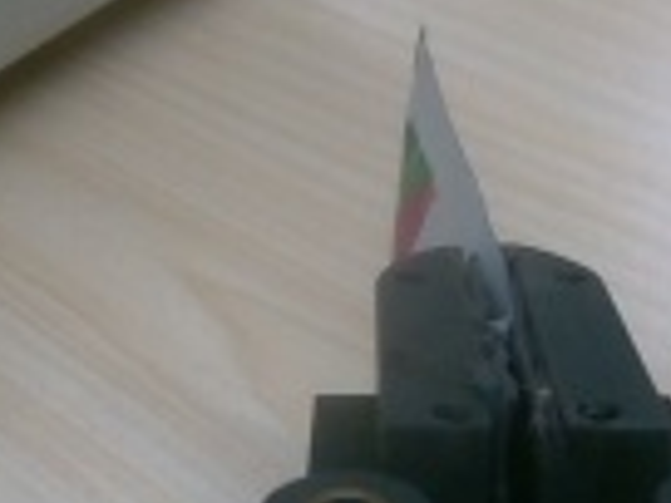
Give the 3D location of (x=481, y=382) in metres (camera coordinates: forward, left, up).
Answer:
(0.084, -0.011, -0.010)

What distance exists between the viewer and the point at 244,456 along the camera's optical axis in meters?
0.20

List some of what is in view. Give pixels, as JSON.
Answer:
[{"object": "thin sachet", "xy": [436, 179]}]

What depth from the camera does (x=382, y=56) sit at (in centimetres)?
28.4

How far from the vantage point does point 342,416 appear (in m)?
0.09

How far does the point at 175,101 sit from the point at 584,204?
103 mm

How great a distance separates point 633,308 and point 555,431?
6.13 inches

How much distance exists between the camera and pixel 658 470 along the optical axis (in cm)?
7.6

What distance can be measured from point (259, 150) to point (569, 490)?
0.621ft

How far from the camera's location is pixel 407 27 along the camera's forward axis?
29.4 centimetres

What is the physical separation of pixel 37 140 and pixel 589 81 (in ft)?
0.46

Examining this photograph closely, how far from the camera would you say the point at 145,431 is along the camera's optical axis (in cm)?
20.2

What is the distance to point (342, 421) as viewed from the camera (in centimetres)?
8.8

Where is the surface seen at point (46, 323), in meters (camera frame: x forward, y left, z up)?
(0.219, 0.058, -0.014)

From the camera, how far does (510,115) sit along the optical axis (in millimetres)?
268
